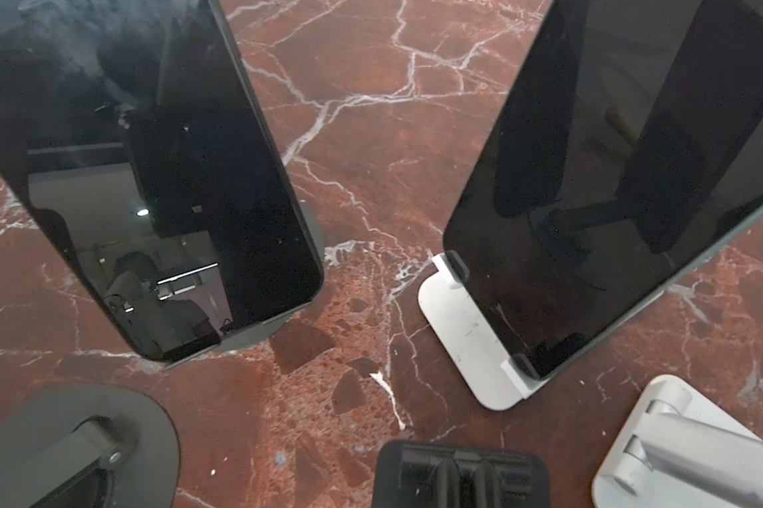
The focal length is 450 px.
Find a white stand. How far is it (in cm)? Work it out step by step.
Location: (499, 387)
Edge pixels: (423, 283), (519, 401)
Span in pixels = √((519 − 423)² + (401 − 283)²) = 152 px
Physical span ≈ 6.5 cm
Distance from the camera = focal length × physical span ÷ span in pixels = 450 × 6.5 ÷ 152 = 19.2 cm
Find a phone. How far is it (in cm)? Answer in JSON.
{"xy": [757, 10], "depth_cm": 8.4}
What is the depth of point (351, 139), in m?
0.251
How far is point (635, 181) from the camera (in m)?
0.114
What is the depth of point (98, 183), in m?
0.134
